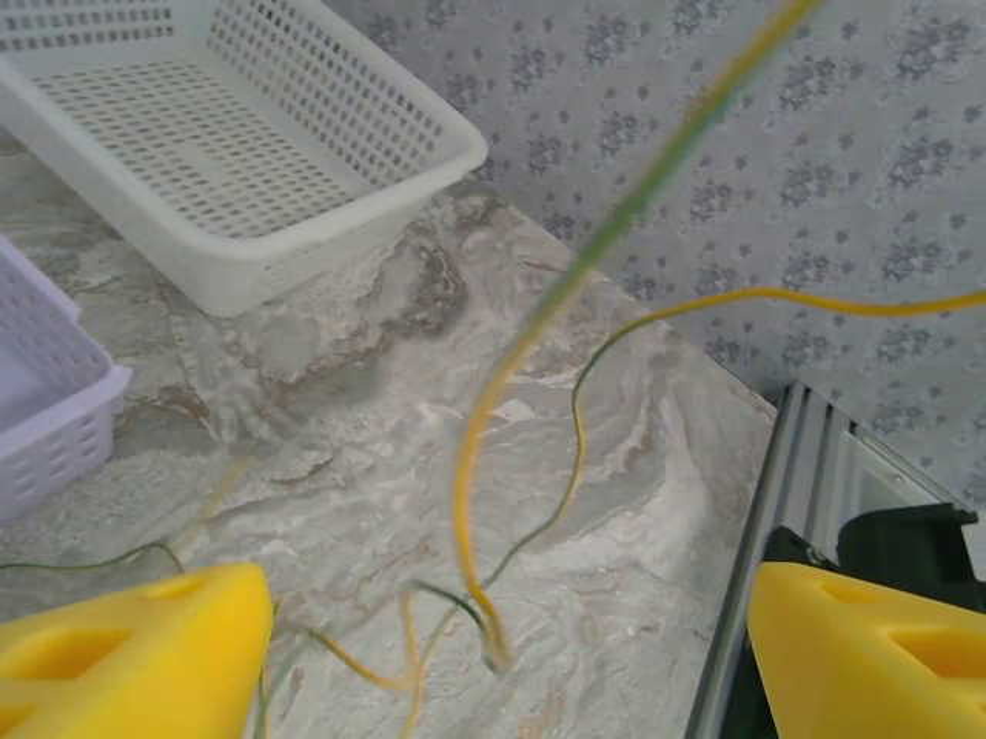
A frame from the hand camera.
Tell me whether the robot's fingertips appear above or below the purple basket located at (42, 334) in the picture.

Below

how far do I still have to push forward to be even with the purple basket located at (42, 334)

About 8.0 inches

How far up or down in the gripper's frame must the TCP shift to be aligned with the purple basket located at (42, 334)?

Down 1.6 inches

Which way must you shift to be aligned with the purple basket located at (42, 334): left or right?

Left

